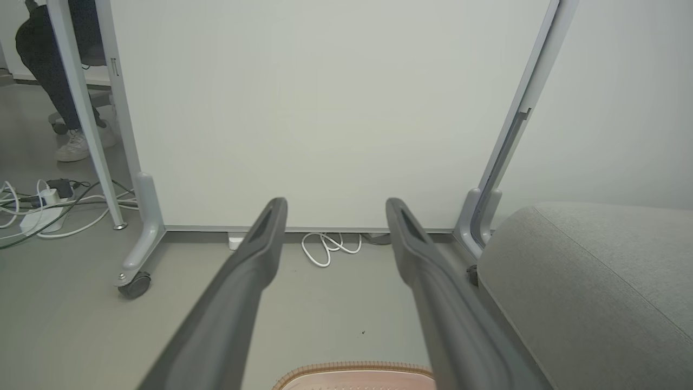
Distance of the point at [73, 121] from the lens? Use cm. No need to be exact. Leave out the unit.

125

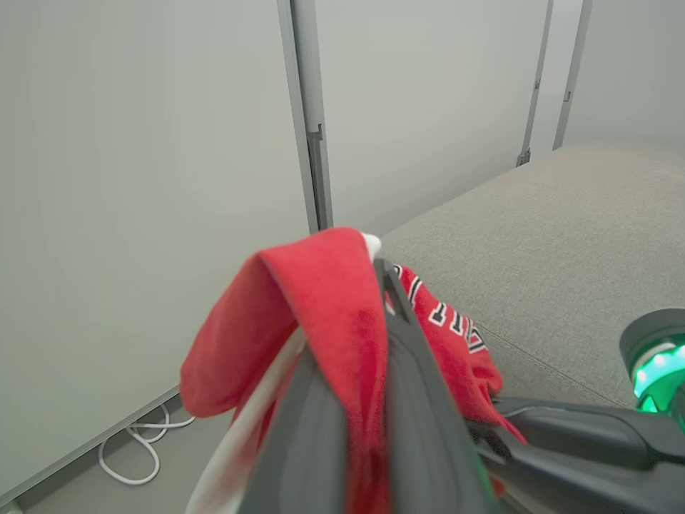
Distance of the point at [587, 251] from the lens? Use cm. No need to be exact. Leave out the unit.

48

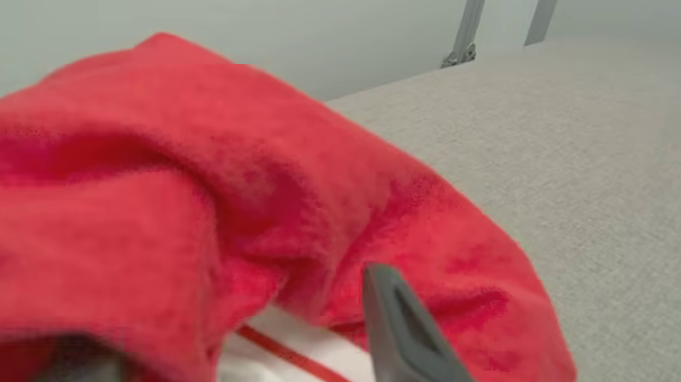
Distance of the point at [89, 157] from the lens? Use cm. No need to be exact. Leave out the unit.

9

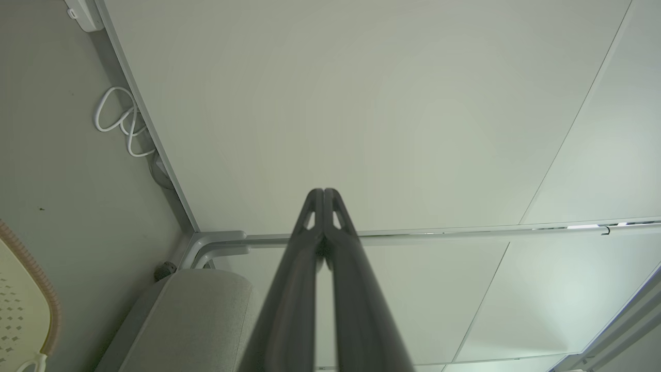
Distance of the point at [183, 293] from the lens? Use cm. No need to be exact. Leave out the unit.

62

